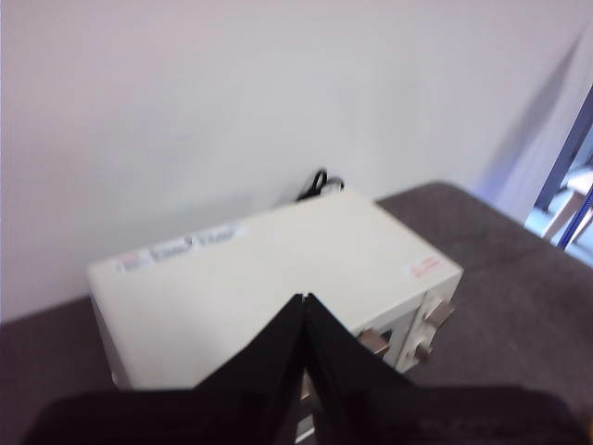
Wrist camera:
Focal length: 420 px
**Question:** depth from camera for the spot at pixel (x=481, y=62)
Measure in mm. Number only.
**Answer:** 923

**Question:** The spot at pixel (x=312, y=235) — depth in mm? Number only.
**Answer:** 511

**Question:** If I'm looking through this camera, how far away is the spot at pixel (x=471, y=185) in mm? Number only.
**Answer:** 1227

**Question:** Who is nearer to the camera, the spot at pixel (x=447, y=352) or the spot at pixel (x=427, y=186)?
**Answer:** spot at pixel (x=447, y=352)

**Question:** For the spot at pixel (x=324, y=19) and the spot at pixel (x=408, y=204), whose distance to the camera is larger?
**Answer:** spot at pixel (x=408, y=204)

**Question:** What is the distance between the spot at pixel (x=447, y=352) and the spot at pixel (x=481, y=62), measured point to point in mm? Number only.
**Answer:** 636

**Question:** How far from the spot at pixel (x=324, y=19) is the spot at pixel (x=427, y=186) in mm? Number only.
**Answer:** 546

